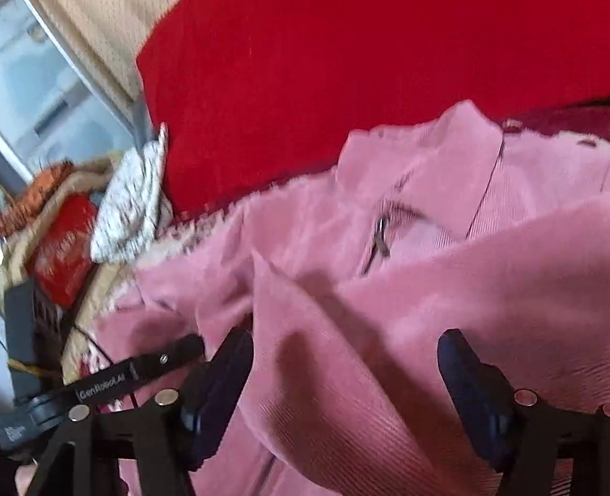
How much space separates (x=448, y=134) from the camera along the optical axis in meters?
0.21

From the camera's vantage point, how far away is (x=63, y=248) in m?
0.71

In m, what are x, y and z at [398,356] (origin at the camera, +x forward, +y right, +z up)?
(0.152, 0.046, -0.055)

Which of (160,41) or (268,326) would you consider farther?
(160,41)

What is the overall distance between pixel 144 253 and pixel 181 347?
1.833 feet

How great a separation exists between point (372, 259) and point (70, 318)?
86.4 cm

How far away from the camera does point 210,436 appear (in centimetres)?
7.2

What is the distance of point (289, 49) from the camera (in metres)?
0.44

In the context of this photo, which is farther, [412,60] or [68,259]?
[68,259]

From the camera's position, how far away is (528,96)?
0.26 meters

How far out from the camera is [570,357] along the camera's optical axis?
89 mm

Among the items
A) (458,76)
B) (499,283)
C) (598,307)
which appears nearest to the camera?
(598,307)

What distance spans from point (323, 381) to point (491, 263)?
0.09 meters

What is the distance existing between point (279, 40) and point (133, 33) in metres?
0.82

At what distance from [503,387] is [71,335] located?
36.36 inches

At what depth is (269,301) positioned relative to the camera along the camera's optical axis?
0.17 metres

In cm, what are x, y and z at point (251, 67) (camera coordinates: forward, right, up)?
(50.0, -10.0, 31.2)

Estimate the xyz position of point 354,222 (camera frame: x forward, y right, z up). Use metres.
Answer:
(0.261, 0.040, 0.021)

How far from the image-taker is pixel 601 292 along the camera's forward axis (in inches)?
3.29

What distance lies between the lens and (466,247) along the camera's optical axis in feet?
0.46

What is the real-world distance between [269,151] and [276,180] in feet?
0.21

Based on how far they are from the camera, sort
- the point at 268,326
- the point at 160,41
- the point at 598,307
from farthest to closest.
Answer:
the point at 160,41 > the point at 268,326 > the point at 598,307
